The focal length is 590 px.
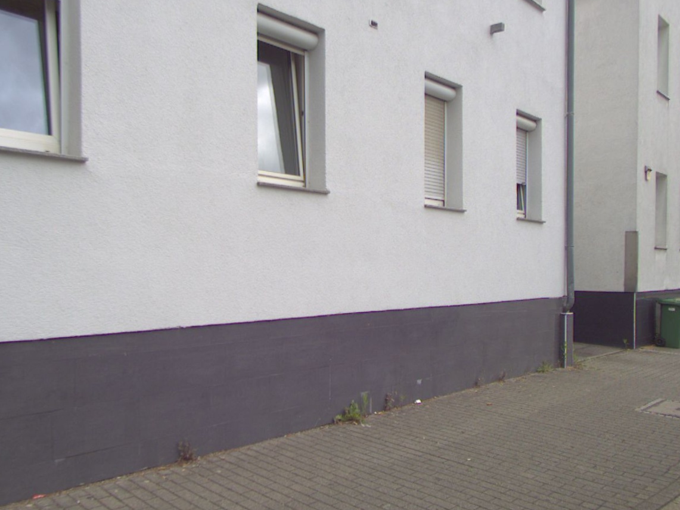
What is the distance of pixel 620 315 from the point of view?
11.9 meters

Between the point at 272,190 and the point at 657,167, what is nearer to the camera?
the point at 272,190

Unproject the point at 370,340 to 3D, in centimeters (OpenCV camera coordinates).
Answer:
(29, 81, 584)

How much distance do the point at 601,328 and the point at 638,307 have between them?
0.79 meters

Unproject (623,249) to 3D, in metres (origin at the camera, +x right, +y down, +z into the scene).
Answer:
(5.38, -0.09, 11.86)

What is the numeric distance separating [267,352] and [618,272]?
30.4 feet

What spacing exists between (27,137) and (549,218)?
23.8 ft

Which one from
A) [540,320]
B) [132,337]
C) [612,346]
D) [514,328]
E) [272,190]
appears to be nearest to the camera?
[132,337]

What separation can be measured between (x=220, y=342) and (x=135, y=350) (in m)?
0.72

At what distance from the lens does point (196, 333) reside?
4304 mm

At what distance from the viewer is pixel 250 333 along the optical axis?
15.4 feet

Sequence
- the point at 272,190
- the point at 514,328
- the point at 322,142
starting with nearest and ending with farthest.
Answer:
the point at 272,190
the point at 322,142
the point at 514,328

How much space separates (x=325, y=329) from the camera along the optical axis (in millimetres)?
5321

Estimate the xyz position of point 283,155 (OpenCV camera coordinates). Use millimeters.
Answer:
(-579, -954, 5945)

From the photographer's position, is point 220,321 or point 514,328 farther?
point 514,328

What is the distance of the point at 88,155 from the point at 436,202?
4025 mm

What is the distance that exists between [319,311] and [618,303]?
28.4 ft

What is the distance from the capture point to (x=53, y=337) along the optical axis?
3.52m

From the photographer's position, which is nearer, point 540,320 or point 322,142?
point 322,142

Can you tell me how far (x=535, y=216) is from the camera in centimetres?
853

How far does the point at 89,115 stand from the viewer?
3.75 m

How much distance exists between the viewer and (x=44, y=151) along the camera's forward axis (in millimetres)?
3773

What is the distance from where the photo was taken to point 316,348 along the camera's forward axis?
5250 millimetres
